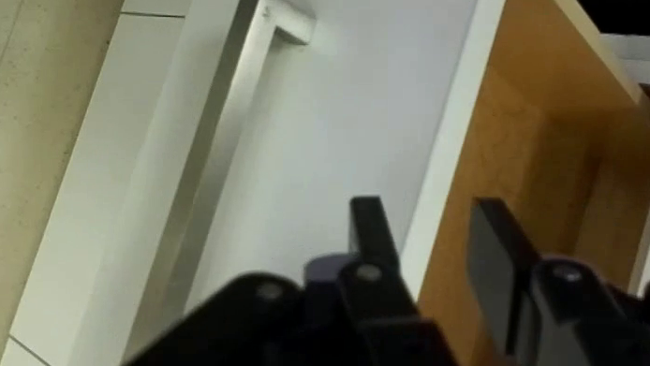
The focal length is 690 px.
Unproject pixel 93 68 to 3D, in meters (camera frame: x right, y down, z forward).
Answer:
(-0.346, -0.171, 1.011)

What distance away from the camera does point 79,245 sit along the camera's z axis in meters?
0.895

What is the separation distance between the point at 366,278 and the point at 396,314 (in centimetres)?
1.4

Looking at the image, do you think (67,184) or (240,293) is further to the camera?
(67,184)

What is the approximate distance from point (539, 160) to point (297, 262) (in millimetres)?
394

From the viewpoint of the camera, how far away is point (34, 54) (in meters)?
0.942

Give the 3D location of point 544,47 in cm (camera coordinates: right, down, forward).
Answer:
(13.5, -8.4, 42.8)

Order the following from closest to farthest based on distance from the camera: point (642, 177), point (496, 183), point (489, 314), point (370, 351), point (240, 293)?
point (370, 351), point (240, 293), point (489, 314), point (496, 183), point (642, 177)

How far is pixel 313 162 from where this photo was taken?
0.877 feet

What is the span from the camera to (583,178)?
2.205 feet

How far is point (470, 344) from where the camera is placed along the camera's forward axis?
0.573m

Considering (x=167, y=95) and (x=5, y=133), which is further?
(x=5, y=133)

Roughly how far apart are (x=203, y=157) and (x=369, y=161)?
6.2 cm

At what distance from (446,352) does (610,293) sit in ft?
0.143

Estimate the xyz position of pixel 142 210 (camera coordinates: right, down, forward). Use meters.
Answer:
(-0.084, 0.012, 0.314)

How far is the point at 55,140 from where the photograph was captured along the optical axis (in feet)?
3.234

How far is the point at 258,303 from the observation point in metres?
0.115

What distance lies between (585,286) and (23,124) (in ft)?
3.125

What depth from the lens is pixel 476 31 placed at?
244 mm

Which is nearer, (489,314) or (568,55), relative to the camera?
(489,314)

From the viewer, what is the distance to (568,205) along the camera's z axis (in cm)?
65.8

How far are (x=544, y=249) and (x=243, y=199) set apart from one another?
0.435m

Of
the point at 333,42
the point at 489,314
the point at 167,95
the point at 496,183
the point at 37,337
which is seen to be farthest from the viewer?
the point at 37,337
